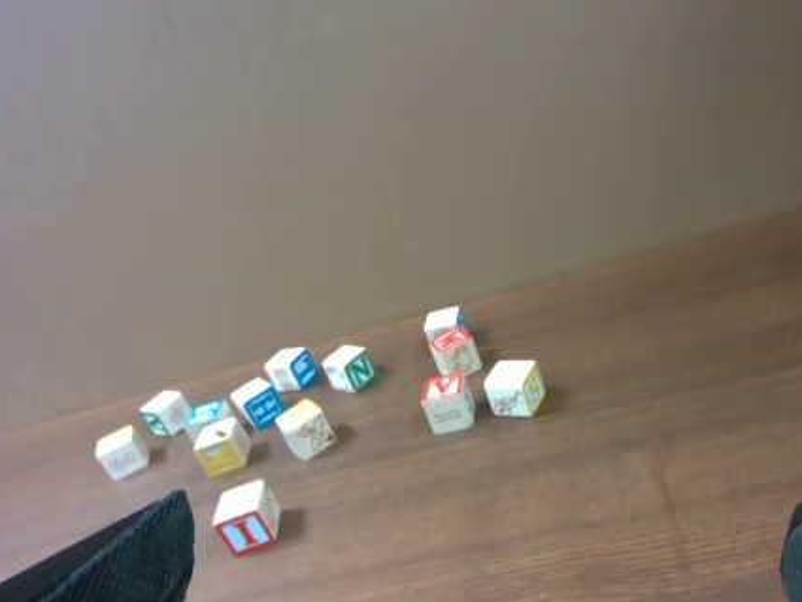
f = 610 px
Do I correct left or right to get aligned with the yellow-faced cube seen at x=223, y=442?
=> left
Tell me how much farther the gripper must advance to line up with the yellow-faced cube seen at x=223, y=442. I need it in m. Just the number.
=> 0.316
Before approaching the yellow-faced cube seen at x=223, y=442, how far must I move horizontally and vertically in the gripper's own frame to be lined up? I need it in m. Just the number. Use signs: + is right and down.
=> -0.208, 0.222
